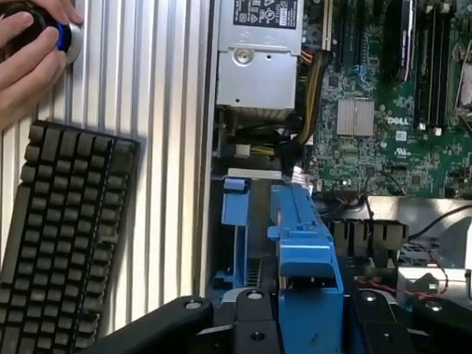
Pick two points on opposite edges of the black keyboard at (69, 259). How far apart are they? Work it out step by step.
True size: about 12.0 cm
Opposite edges: (7, 246), (111, 268)
Size in pixels = sqrt((111 - 7)^2 + (268 - 246)^2) = 106 px
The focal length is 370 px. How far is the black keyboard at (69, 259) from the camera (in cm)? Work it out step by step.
Depth = focal length * true size / size in pixels = 370 * 12.0 / 106 = 41.9 cm
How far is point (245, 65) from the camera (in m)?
0.295
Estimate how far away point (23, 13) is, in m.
0.393
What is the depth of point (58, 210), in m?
0.423
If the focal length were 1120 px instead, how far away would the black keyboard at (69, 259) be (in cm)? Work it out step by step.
Depth = focal length * true size / size in pixels = 1120 * 12.0 / 106 = 126.8 cm
